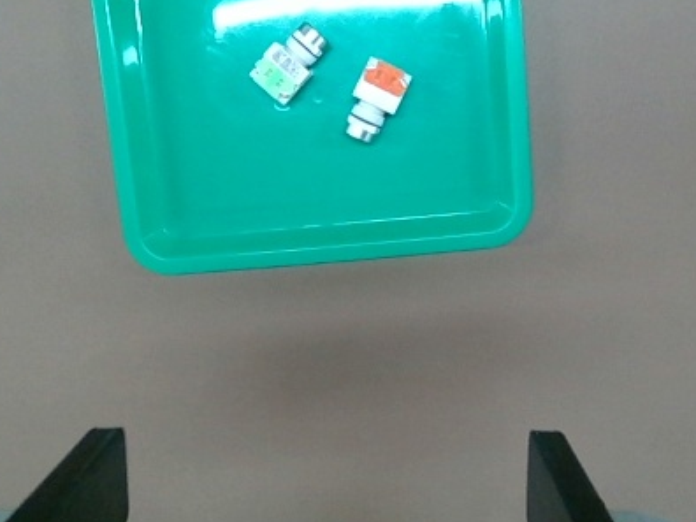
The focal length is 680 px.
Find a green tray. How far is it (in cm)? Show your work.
Pixel: (236, 180)
Endpoints: (107, 112), (524, 75)
Size in the image = sqrt((524 - 107)**2 + (112 - 75)**2) = 419 px
True size ~ 33.0 cm
Distance from the camera = focal length * true size / size in the image = 680 * 33.0 / 419 = 53.6 cm
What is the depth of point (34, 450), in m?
0.605
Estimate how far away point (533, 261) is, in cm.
58.3
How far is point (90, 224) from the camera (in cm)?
57.8
